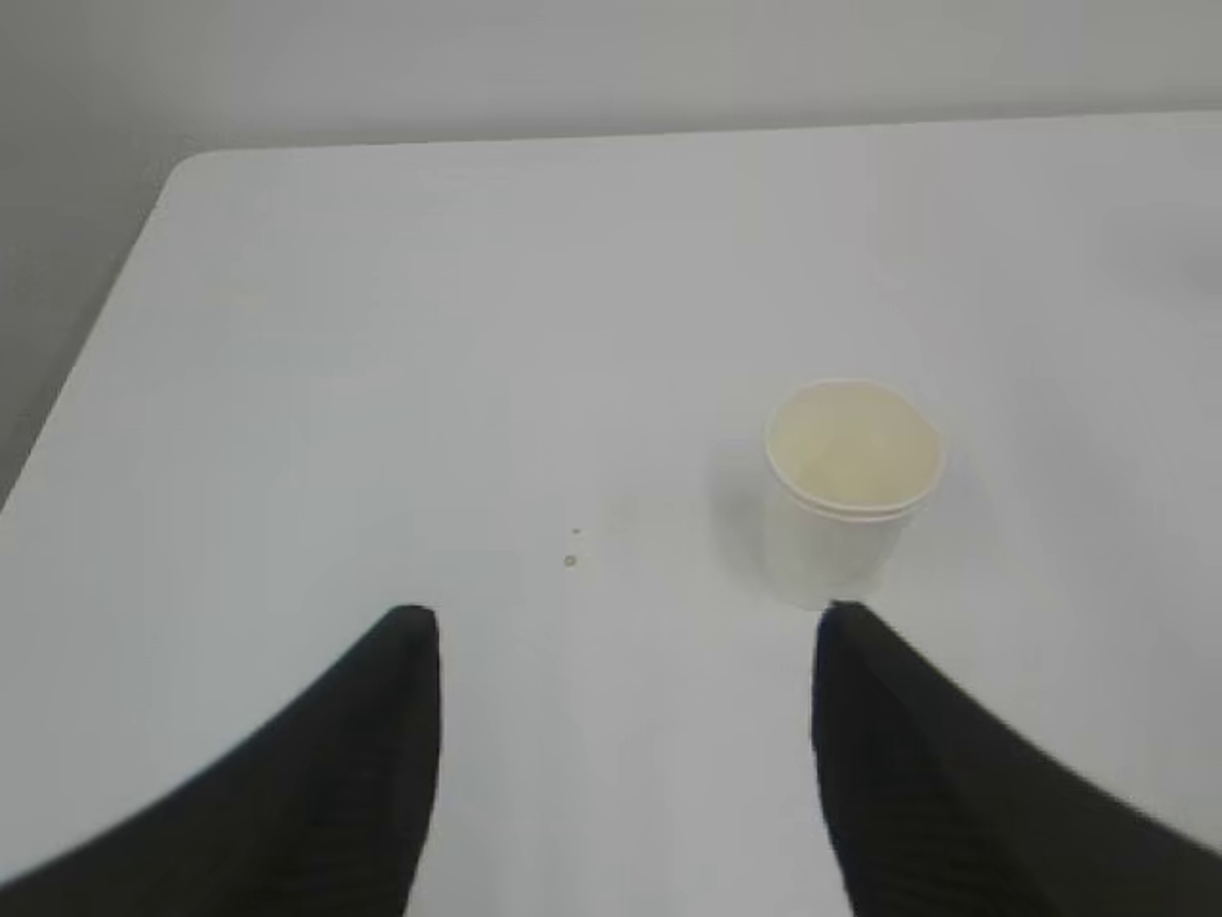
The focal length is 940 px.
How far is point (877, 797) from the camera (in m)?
0.096
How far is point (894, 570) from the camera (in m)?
0.441
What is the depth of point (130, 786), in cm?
37.9
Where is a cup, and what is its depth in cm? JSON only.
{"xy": [854, 453], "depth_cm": 43.0}
